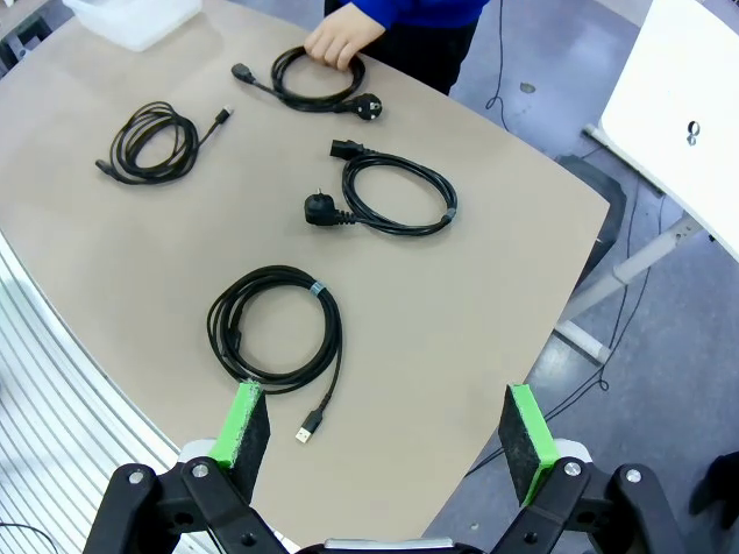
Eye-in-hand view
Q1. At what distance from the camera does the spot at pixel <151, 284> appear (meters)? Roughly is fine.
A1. 0.47 m

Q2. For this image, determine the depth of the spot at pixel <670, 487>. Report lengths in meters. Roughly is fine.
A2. 1.20 m

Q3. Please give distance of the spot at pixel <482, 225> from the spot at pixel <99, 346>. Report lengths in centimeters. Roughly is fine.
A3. 50 cm

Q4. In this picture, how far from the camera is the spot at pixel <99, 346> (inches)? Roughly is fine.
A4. 17 in

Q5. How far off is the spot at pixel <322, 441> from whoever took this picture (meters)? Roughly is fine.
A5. 0.42 m

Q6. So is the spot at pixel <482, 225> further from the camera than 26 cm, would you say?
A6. yes

